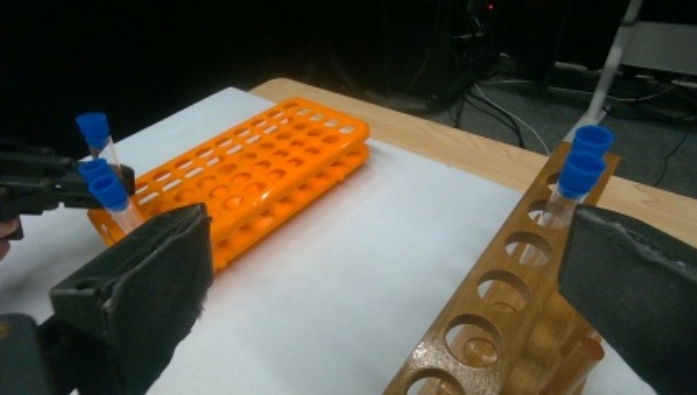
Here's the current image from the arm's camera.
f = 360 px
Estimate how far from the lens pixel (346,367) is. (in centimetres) Somewhere near 22.9 cm.
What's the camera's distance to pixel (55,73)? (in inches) It's about 33.3 in away.
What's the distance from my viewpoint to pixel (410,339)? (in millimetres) 239 mm or so.
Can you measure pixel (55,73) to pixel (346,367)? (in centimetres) Close to 101.4 cm.
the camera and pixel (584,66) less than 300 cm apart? Yes
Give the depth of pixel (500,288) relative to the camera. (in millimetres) About 242 mm.
